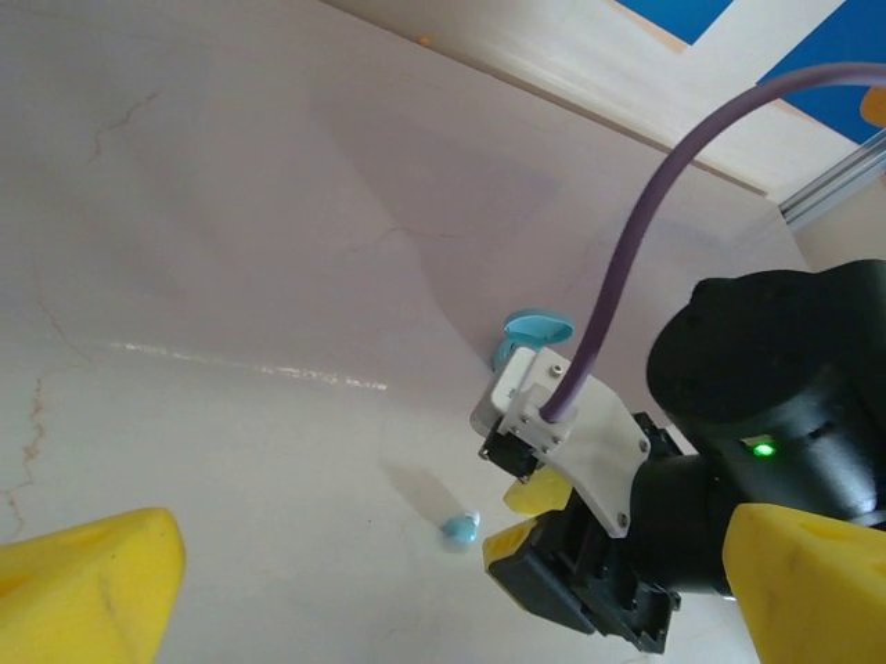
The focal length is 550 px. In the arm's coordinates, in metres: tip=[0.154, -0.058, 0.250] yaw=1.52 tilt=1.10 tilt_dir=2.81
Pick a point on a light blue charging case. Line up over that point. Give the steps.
Light blue charging case: pixel (536, 334)
Spot straight below the gripper: (228, 635)
Offset right in the image ≈ 0.194 m
Offset up in the image ≈ 0.222 m
Image right, in the arm's axes = (cos(yaw), sin(yaw)) = (cos(1.52), sin(1.52)) = (0.051, 0.999)
Image up, in the arm's axes = (-sin(yaw), cos(yaw)) = (-0.999, 0.051)
Move = offset right × image right + offset up × image up = 0.194 × (0.051, 0.999) + 0.222 × (-0.999, 0.051) = (-0.212, 0.205) m
Goal = tip + move = (0.154, -0.058) + (-0.212, 0.205) = (-0.058, 0.147) m
Distance to move = √((-0.212)² + 0.205²) = 0.295 m
Lined up to begin with (within 0.02 m)? 0.295 ≥ 0.02, so no
